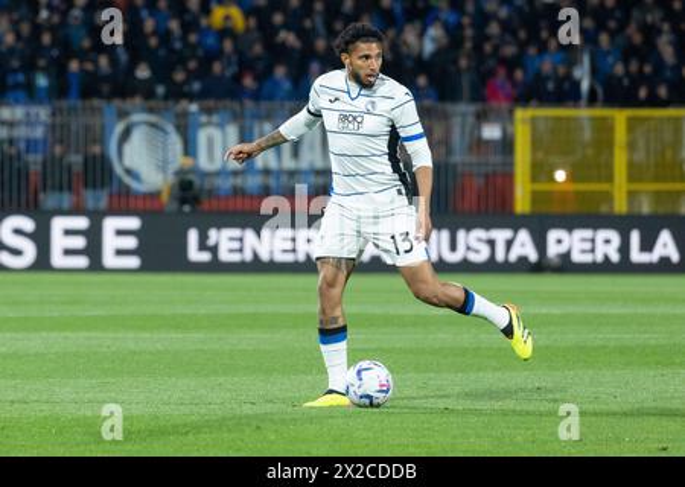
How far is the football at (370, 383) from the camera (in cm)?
1193.0
